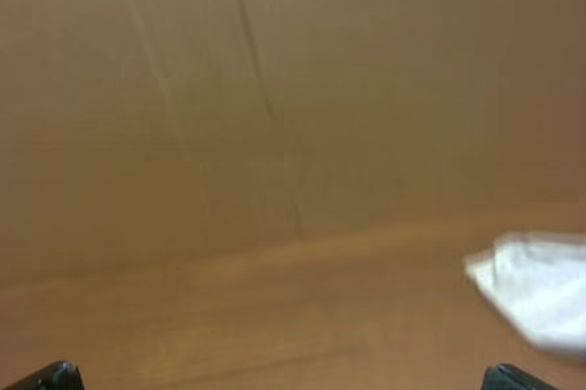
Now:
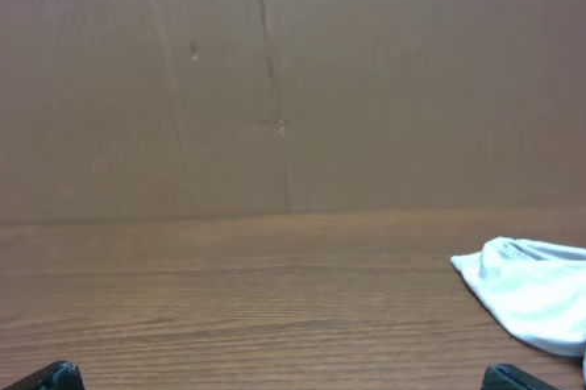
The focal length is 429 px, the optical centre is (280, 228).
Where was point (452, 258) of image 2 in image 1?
[466, 270]
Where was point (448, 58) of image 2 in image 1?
[437, 77]
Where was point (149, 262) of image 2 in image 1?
[176, 305]
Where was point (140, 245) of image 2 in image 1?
[166, 288]
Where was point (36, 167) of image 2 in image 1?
[60, 225]
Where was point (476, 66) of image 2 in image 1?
[465, 81]
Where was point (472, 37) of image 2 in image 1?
[457, 54]
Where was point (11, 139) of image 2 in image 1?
[34, 201]
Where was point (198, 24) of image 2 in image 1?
[196, 76]
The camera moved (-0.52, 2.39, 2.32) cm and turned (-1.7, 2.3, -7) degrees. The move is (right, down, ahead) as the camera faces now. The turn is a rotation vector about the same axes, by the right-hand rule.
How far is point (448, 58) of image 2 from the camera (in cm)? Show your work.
Same point in image 1: (437, 77)
Lens distortion: small
With the camera's turn undone = (437, 77) rotated by (1.7, -2.3, 7) degrees = (437, 84)
Shift in y = 84 − 58 = 26 px
Pixels from centre = 84 − 228 = -144 px
Depth = (focal length × move down − pixels from centre × move ahead) / shift = (429 × 2.39 − (-144) × 2.32) / 26 = (1025.31 − (-334.08)) / 26 = 1359.39 / 26 = 52.3 cm
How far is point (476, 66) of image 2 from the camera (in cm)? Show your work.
Same point in image 1: (465, 81)
Lens distortion: small
With the camera's turn undone = (465, 81) rotated by (1.7, -2.3, 7) degrees = (464, 92)
Shift in y = 92 − 66 = 26 px
Pixels from centre = 92 − 228 = -136 px
Depth = (focal length × move down − pixels from centre × move ahead) / shift = (429 × 2.39 − (-136) × 2.32) / 26 = (1025.31 − (-315.52)) / 26 = 1340.83 / 26 = 51.6 cm
